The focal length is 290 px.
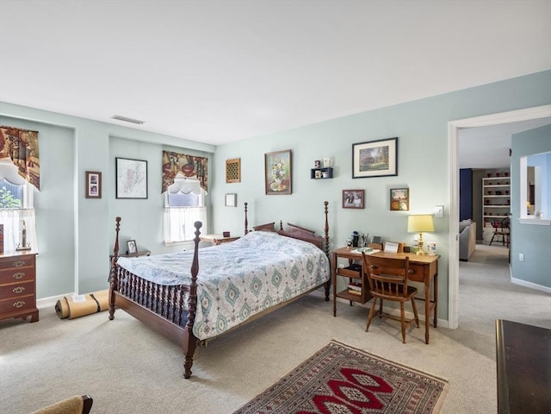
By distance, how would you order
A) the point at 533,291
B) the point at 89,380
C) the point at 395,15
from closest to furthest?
the point at 395,15 → the point at 89,380 → the point at 533,291

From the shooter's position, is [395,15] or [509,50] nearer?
[395,15]

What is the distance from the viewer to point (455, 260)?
3.24 metres

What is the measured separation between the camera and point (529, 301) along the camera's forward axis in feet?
13.3

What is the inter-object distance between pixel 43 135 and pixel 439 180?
205 inches

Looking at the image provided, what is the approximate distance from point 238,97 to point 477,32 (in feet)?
7.52

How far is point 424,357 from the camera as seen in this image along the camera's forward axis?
2.63 metres

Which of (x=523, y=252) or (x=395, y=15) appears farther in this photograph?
(x=523, y=252)

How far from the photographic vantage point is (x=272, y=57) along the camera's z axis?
248 cm

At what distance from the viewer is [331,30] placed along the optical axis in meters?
2.11

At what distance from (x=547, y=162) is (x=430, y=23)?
4784 millimetres

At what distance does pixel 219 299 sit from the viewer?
8.44 feet

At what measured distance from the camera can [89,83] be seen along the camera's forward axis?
2.98 metres

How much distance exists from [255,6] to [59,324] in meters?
3.82

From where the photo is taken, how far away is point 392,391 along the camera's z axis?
2176 millimetres

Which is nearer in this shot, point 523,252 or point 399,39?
point 399,39

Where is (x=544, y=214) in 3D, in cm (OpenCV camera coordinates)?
(469, 13, 507)

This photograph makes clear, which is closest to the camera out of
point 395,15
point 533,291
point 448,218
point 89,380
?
point 395,15

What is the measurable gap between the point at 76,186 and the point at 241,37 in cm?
348

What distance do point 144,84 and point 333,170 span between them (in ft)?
8.62

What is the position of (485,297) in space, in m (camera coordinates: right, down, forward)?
(3.05, 1.31, 4.21)

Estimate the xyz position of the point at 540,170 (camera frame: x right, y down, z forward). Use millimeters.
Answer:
(4777, -660, 5254)

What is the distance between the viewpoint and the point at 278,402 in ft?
6.79
